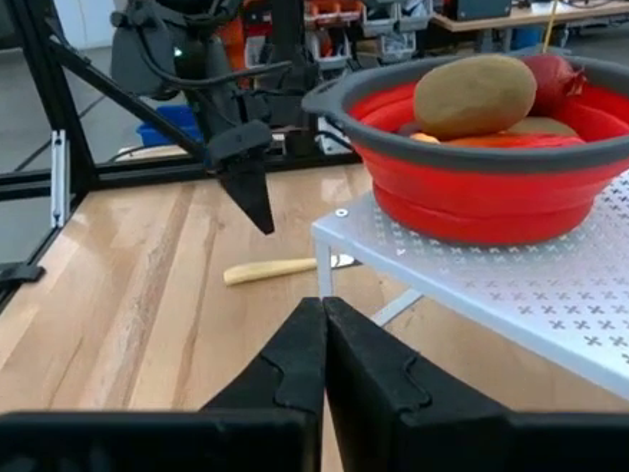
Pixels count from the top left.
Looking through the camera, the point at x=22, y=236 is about 228.6 cm away.
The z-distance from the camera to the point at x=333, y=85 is 35.3 cm.
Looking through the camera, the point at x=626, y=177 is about 36.2 cm away.
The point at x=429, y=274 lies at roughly 28.1 cm from the camera.
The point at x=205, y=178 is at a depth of 73.9 cm.
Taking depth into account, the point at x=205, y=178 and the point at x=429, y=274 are 53.3 cm apart.
